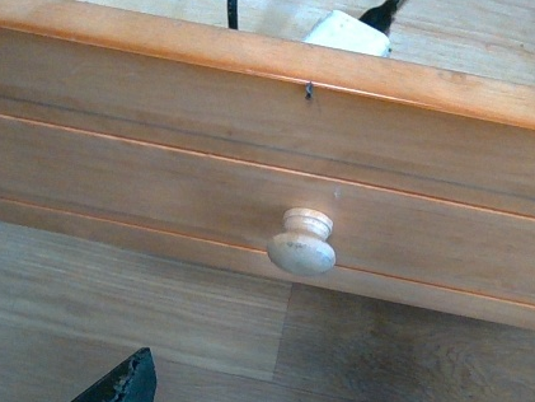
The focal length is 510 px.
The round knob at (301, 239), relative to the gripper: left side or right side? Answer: Left, judging by the image.
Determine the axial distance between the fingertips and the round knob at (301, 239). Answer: It's 0.076 m.
